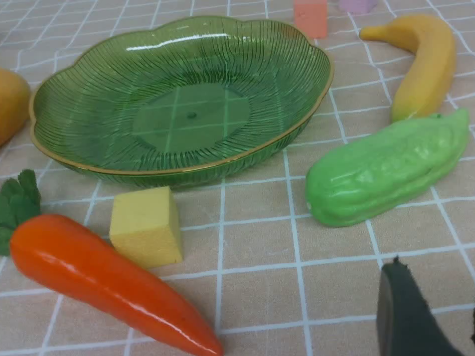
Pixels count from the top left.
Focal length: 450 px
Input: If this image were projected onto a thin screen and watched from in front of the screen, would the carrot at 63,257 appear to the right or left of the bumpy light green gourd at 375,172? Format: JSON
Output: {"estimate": "left"}
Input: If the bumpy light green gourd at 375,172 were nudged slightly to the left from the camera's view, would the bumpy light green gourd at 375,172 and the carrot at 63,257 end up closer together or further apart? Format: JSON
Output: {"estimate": "closer together"}
